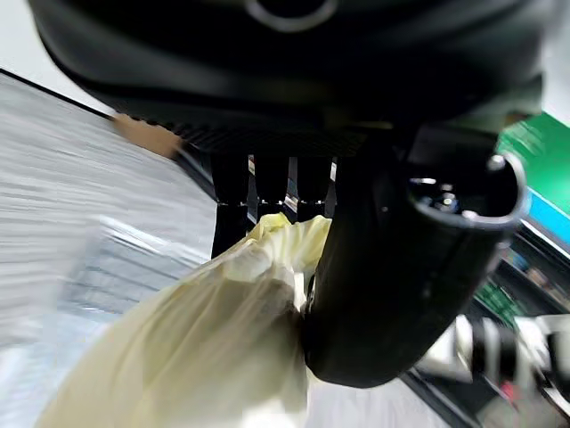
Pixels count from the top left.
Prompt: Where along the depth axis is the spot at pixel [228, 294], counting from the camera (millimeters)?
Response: ~91 millimeters.

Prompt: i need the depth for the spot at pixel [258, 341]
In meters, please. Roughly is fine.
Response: ~0.08 meters.

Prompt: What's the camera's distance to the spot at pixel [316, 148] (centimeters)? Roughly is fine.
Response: ~7 centimeters.

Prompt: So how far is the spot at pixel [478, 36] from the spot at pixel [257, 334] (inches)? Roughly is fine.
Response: ~3 inches.

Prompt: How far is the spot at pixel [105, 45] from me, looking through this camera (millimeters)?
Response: ~44 millimeters.

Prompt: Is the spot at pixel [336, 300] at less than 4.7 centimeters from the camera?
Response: No.

